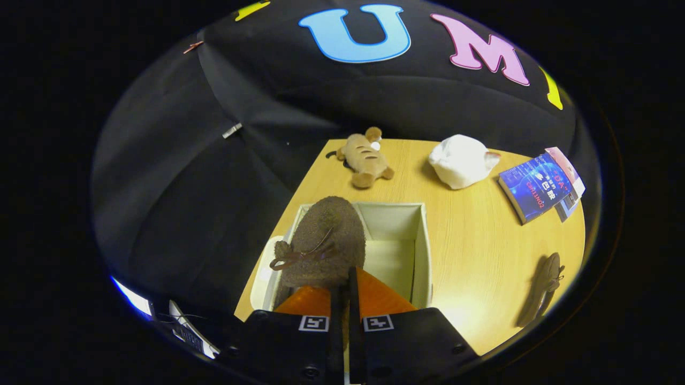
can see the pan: no
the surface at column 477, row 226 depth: 32 cm
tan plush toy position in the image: column 366, row 155
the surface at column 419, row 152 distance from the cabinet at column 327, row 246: not in view
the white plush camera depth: 33 cm
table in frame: yes
